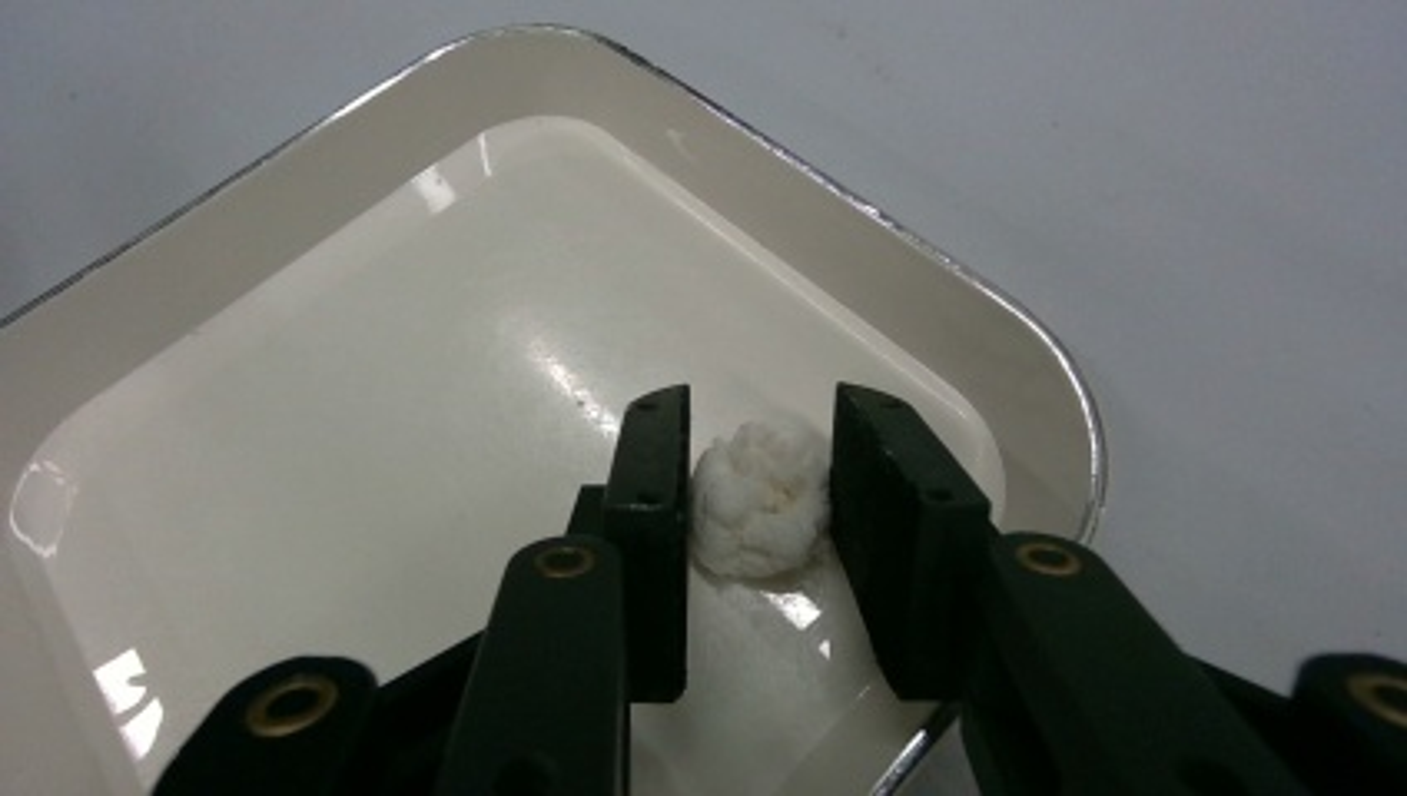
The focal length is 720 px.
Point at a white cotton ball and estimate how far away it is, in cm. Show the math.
Pixel: (761, 499)
Edge pixels: (759, 419), (759, 582)
Span in pixels = 582 - 419 = 163 px
Actual span ≈ 2.1 cm
Depth = focal length · actual span / span in pixels = 720 · 2.1 / 163 = 9.3 cm
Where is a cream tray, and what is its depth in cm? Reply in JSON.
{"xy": [214, 313], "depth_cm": 14.3}
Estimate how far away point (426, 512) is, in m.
0.119
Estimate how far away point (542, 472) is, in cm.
12.0
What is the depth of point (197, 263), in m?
0.137
